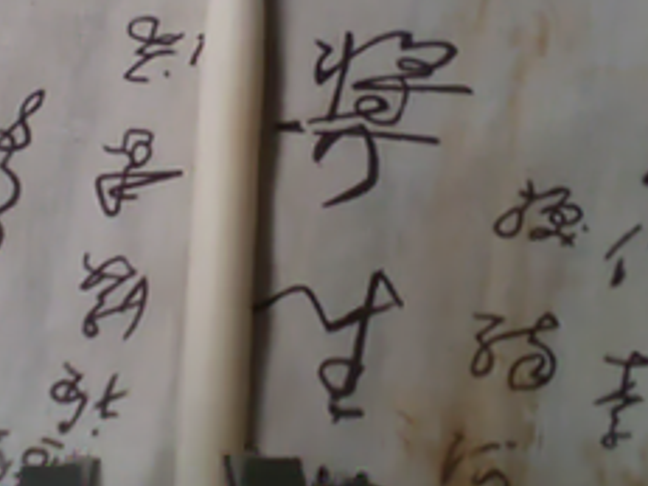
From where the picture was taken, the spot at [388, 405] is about 0.288 m away.
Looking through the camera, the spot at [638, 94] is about 0.294 m away.
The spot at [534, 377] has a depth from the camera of 0.291 m.
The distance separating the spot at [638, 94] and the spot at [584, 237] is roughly 0.035 m.
